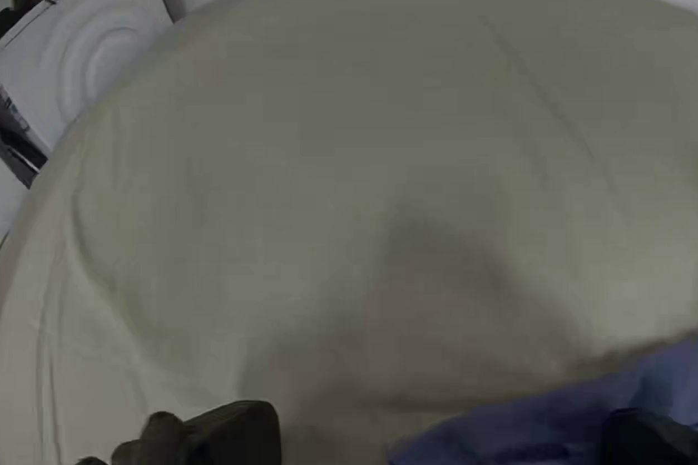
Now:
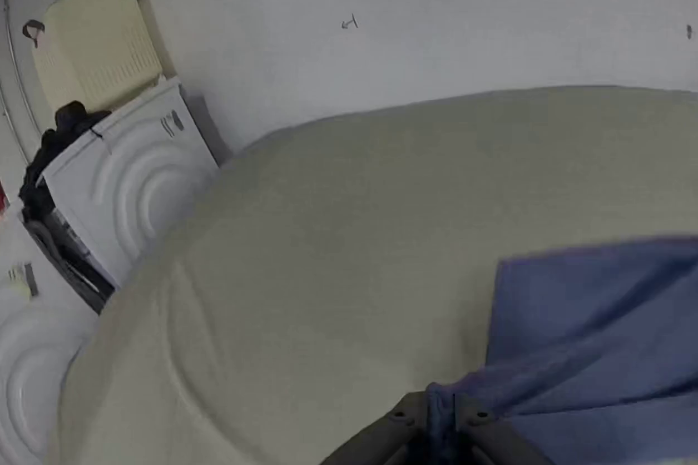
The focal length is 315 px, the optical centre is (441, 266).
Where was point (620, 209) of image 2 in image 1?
[627, 52]
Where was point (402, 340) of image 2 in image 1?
[308, 124]
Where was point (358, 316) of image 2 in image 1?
[262, 106]
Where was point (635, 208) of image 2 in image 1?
[645, 57]
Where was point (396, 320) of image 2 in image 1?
[308, 104]
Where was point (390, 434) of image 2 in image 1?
on the gripper
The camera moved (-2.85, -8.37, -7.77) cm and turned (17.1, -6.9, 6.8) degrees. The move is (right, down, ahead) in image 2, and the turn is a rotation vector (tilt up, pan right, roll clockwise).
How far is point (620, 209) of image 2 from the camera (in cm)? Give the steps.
Match in image 1: (627, 52)
Lens distortion: too large to triangulate
Estimated depth ≈ 32.0 cm
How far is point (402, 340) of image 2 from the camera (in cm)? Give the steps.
Match in image 1: (308, 124)
Lens distortion: too large to triangulate
Estimated depth ≈ 25.8 cm
